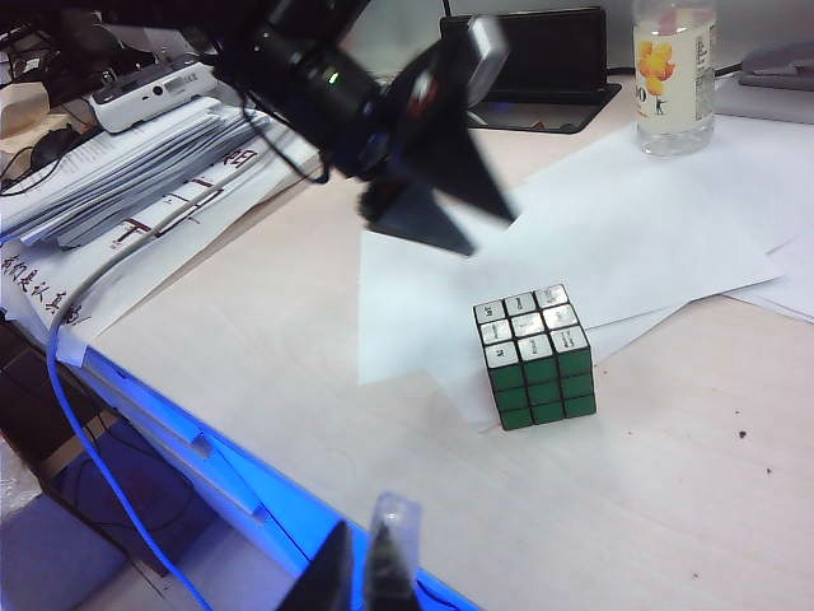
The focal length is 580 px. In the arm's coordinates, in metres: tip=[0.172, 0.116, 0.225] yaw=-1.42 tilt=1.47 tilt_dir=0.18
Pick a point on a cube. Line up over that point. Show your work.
Cube: pixel (536, 346)
Going straight down, the gripper lands: below the image
Offset right in the image ≈ 0.037 m
Offset up in the image ≈ 0.191 m
Image right, in the arm's axes = (cos(yaw), sin(yaw)) = (cos(-1.42), sin(-1.42)) = (0.150, -0.989)
Image up, in the arm's axes = (-sin(yaw), cos(yaw)) = (0.989, 0.150)
Move = offset right × image right + offset up × image up = 0.037 × (0.150, -0.989) + 0.191 × (0.989, 0.150) = (0.194, -0.008) m
New position = tip + move = (0.172, 0.116) + (0.194, -0.008) = (0.366, 0.108) m
Distance to move = √(0.194² + (-0.008)²) = 0.194 m
Lined up already (within 0.02 m)? 0.194 ≥ 0.02, so no
